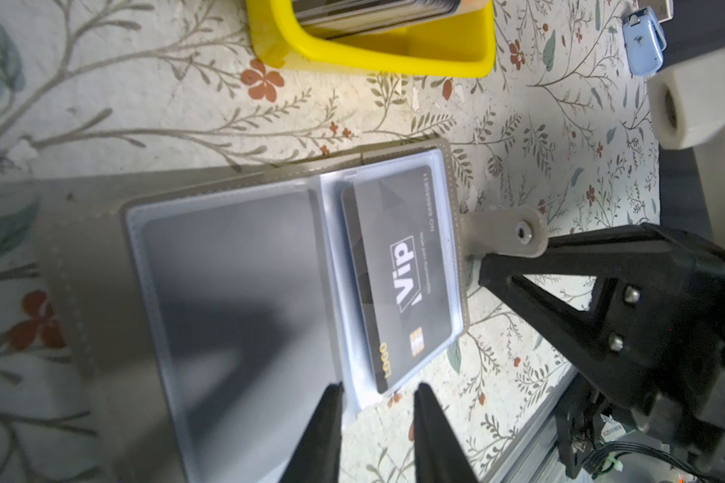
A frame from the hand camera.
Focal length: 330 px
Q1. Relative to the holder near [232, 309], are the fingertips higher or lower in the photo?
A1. lower

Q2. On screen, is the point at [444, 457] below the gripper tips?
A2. yes

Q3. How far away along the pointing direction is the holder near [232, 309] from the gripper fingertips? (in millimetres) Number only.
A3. 18

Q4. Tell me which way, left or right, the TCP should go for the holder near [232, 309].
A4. left

